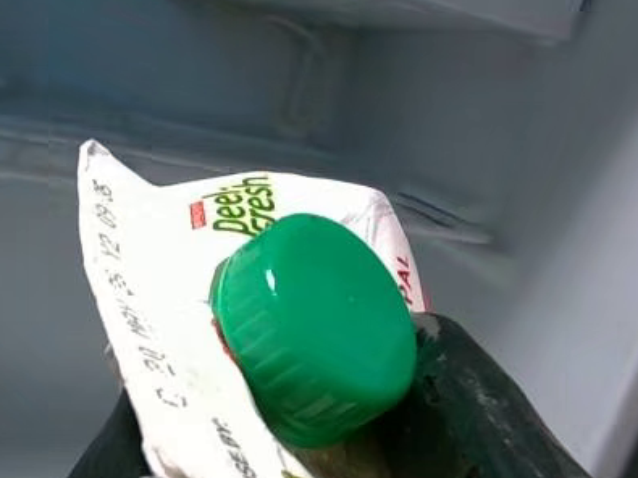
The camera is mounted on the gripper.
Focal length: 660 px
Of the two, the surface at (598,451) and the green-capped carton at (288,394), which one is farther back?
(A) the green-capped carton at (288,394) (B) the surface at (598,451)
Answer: (B)
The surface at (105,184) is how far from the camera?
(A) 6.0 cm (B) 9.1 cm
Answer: (B)
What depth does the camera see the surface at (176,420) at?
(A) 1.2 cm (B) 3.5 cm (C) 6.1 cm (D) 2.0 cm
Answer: (C)
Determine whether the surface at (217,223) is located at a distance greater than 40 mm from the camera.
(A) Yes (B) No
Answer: (A)
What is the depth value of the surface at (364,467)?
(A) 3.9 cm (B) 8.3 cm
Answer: (B)
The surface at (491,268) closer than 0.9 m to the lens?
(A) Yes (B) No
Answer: (A)
